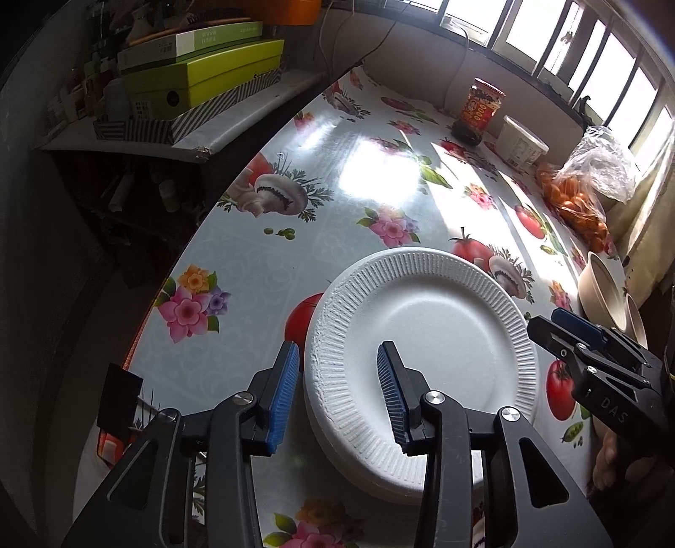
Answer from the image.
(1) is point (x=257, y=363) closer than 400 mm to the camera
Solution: Yes.
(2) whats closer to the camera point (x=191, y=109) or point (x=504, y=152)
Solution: Point (x=191, y=109).
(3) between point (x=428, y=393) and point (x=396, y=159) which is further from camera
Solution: Point (x=396, y=159).
